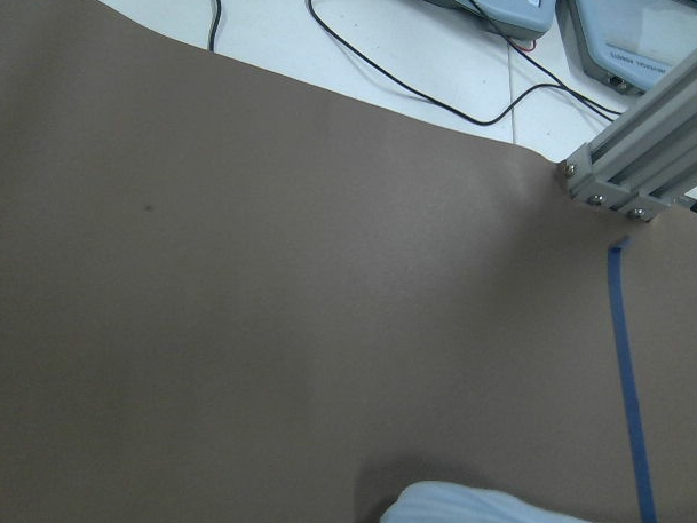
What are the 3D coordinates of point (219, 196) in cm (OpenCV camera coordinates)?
(-6.5, -3.3, 26.9)

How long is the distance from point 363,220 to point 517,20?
401mm

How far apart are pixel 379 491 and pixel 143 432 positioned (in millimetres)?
102

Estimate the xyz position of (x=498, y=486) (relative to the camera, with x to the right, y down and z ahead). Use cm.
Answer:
(7.0, 10.5, 24.9)

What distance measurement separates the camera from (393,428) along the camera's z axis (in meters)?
0.245

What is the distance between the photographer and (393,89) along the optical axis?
502 millimetres

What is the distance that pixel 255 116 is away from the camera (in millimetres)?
298

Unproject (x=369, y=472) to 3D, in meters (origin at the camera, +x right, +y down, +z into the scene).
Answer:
(0.009, 0.092, 0.233)

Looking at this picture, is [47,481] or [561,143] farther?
[561,143]

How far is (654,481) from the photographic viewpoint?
10.93 inches

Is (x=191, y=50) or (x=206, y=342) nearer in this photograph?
(x=206, y=342)

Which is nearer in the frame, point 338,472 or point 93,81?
point 338,472

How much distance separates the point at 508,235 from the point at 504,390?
9.6 centimetres

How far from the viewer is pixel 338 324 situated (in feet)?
0.849

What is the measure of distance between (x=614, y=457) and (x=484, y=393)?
0.078m

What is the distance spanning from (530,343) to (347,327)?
104 mm

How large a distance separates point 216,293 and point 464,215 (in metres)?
0.152

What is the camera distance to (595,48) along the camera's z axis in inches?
23.46

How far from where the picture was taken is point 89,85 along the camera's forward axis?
0.273m

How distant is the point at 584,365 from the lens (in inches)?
11.62

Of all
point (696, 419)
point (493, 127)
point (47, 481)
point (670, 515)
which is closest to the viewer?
point (47, 481)

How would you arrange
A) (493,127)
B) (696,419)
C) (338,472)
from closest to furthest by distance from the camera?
1. (338,472)
2. (696,419)
3. (493,127)

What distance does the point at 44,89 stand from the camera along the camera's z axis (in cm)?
26.3
